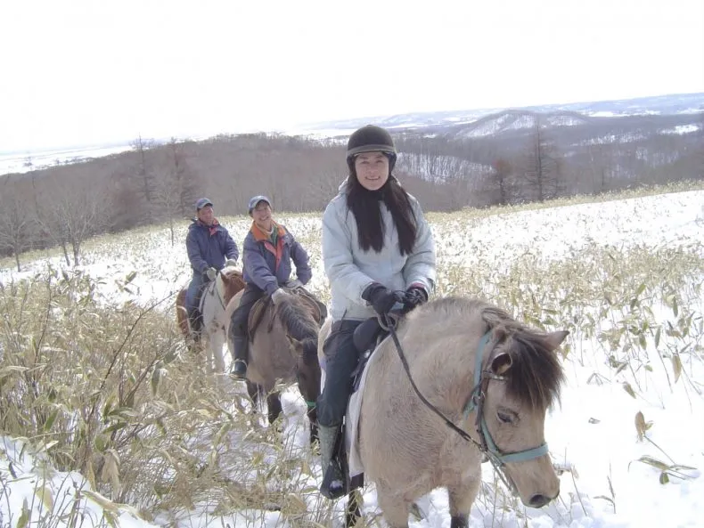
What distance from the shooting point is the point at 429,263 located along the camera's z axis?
141 inches

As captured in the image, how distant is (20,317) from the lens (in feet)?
11.5

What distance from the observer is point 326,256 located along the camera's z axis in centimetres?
335

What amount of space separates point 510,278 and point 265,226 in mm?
4414

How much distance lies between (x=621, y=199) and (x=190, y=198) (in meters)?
39.5

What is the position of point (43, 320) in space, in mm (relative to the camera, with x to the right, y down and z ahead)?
(-2619, 484, 3920)

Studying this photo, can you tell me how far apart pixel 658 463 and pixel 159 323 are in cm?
521

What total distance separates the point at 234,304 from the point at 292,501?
4412 millimetres

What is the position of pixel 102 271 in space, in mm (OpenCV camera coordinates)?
(-11125, 318, 20641)

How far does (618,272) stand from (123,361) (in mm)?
8097

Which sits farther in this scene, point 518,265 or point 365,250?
point 518,265

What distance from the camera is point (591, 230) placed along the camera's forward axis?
1727 cm

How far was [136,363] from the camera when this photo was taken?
11.0 ft

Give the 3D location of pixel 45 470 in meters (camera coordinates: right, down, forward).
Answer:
(-1.26, 0.85, 1.91)

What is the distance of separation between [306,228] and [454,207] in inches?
1543

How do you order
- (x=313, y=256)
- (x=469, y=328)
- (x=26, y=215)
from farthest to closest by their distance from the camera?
(x=26, y=215) → (x=313, y=256) → (x=469, y=328)

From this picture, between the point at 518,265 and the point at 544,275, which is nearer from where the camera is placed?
the point at 544,275

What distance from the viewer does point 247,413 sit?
11.4ft

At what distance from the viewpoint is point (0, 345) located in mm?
3590

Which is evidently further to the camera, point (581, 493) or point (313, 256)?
point (313, 256)

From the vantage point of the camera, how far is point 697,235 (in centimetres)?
1320

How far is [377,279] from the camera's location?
347cm

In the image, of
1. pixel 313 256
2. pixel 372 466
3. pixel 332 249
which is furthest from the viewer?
pixel 313 256
